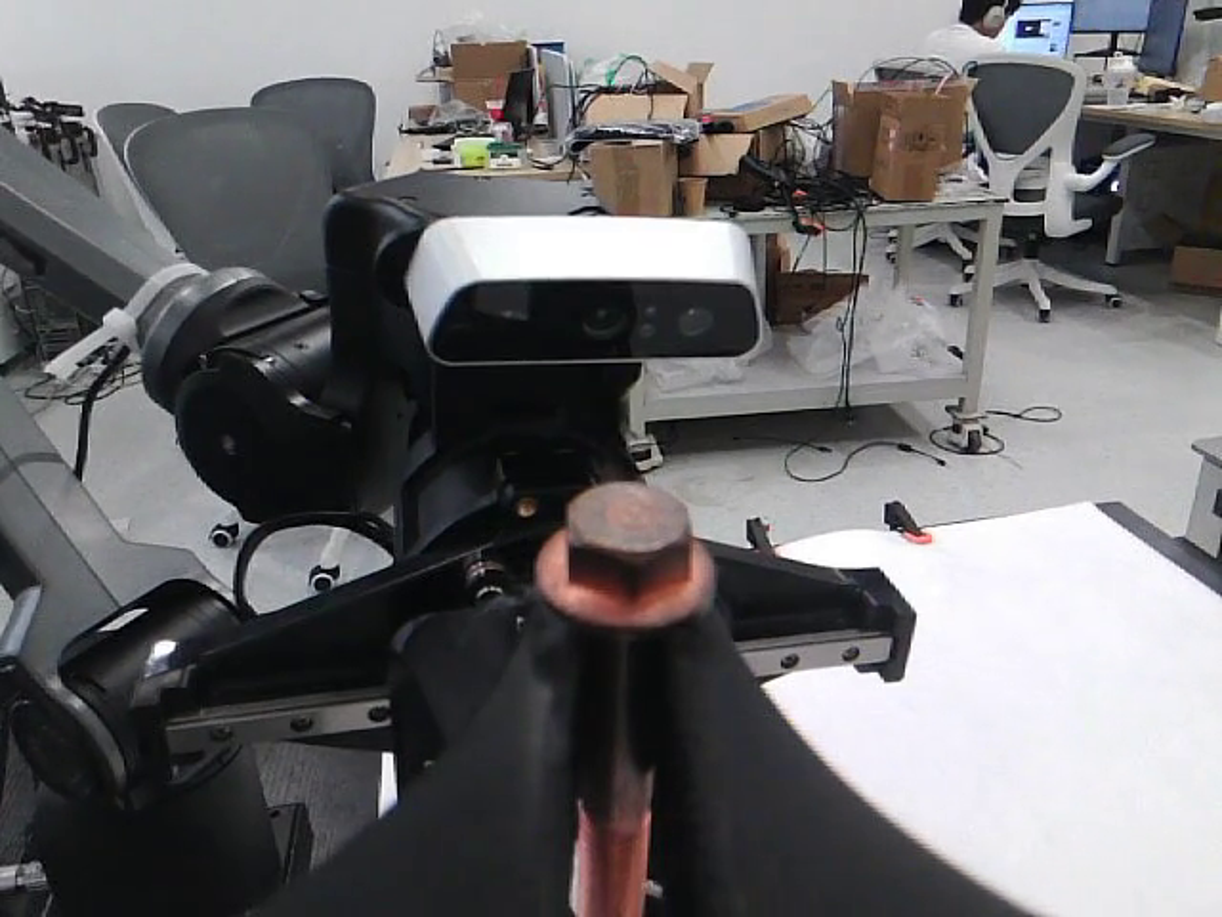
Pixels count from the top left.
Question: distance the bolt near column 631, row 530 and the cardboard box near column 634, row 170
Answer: 2.4 metres

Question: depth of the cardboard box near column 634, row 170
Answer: 2.4 metres

